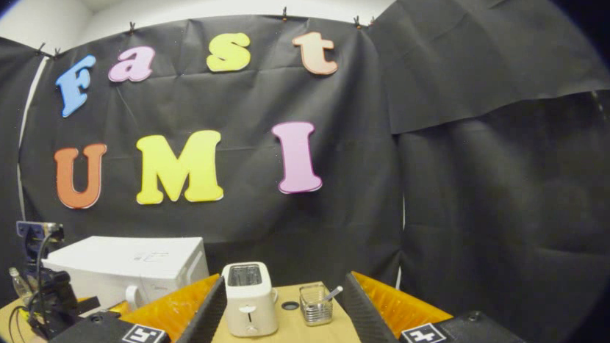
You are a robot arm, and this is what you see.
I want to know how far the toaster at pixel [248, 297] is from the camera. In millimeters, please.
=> 424 millimeters
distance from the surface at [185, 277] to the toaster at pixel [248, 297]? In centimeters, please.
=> 14.2 centimeters
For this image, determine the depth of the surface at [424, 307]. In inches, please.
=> 3.5 inches
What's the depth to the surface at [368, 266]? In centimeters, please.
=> 91.7 centimeters
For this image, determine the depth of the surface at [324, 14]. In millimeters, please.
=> 1038 millimeters
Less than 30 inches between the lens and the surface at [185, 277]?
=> yes
